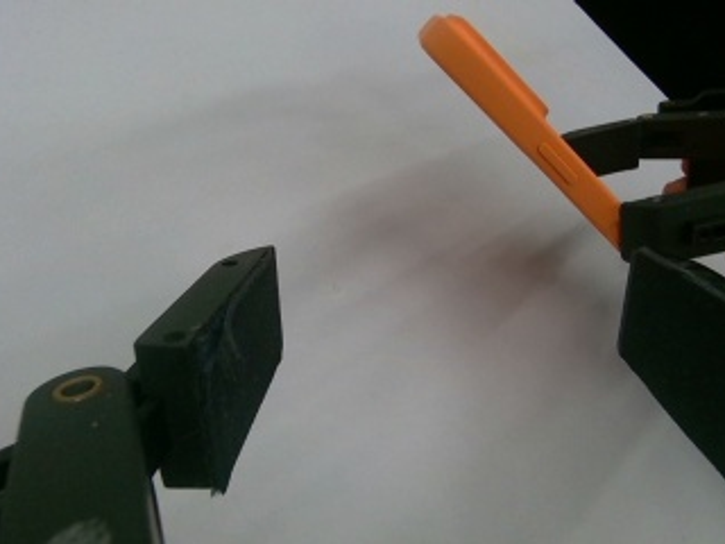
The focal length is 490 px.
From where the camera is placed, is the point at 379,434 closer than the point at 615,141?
Yes

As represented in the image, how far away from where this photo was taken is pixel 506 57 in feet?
1.191

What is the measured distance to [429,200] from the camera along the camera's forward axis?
0.267 m

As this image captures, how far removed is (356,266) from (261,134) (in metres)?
0.083

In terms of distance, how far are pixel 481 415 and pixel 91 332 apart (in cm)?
15.8

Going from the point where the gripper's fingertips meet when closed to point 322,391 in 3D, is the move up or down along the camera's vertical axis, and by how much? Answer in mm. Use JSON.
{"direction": "down", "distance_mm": 45}

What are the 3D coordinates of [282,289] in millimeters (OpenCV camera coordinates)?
(-34, 7, 213)

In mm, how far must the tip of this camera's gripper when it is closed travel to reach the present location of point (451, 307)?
131

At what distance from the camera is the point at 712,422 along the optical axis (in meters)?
0.074

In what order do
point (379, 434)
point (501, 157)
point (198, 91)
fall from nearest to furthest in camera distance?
point (379, 434)
point (198, 91)
point (501, 157)

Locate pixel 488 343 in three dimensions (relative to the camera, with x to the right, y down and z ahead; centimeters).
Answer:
(6.1, 3.5, 23.5)

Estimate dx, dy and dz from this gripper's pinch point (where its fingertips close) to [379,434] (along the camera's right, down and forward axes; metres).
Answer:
(-0.012, 0.063, 0.087)

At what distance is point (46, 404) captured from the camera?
6.4cm

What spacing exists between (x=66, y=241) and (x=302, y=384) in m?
0.104

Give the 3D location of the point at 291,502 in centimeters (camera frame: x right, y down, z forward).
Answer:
(-2.5, 8.1, 17.6)

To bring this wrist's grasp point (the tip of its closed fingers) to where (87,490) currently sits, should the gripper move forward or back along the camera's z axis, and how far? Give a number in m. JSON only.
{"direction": "back", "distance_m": 0.060}

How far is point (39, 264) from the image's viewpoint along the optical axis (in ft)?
0.612

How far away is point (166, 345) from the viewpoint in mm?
68

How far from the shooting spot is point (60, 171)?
8.12 inches

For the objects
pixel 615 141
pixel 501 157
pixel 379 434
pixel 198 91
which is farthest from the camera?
pixel 501 157

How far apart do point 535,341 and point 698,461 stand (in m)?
0.110

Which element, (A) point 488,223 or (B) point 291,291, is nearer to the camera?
(B) point 291,291

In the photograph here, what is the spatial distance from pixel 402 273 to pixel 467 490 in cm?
10.0

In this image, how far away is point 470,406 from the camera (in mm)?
216

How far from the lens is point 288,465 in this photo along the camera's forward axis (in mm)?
181

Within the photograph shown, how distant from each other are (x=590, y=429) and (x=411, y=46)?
0.260m

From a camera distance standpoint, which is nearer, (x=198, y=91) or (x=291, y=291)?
(x=291, y=291)
